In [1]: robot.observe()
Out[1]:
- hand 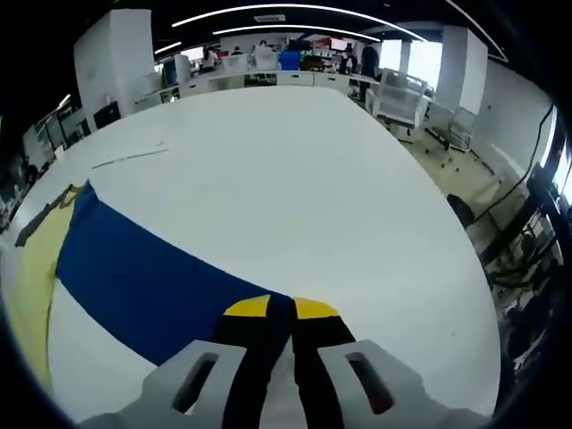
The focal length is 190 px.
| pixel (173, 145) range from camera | 30.4 cm |
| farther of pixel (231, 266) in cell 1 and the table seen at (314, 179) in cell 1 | The table seen at (314, 179) in cell 1 |
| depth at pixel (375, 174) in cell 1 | 22.2 cm |
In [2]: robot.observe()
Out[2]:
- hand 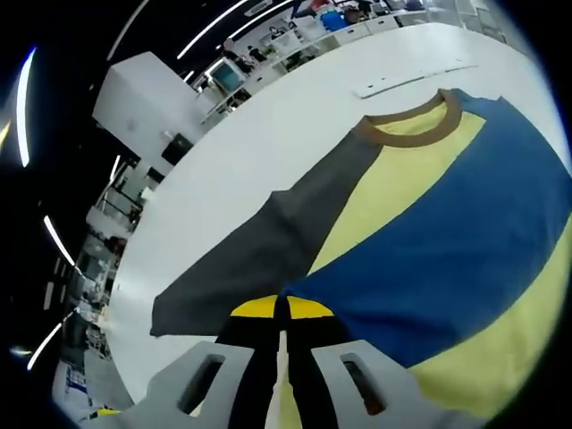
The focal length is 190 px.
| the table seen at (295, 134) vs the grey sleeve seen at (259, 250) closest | The grey sleeve |
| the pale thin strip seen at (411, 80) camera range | 18.3 cm |
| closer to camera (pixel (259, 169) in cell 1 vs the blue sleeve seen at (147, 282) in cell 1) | The blue sleeve seen at (147, 282) in cell 1 |
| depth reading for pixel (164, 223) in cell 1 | 17.1 cm |
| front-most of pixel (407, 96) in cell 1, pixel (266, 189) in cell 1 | Pixel (266, 189) in cell 1 |
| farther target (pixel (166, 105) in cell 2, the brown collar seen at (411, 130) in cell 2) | Pixel (166, 105) in cell 2 |
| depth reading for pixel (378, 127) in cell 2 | 17.4 cm |
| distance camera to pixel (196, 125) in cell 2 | 232.8 cm |
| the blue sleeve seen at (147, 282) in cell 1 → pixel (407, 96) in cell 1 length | 211.9 cm |
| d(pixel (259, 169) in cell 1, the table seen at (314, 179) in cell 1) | 6.9 cm |
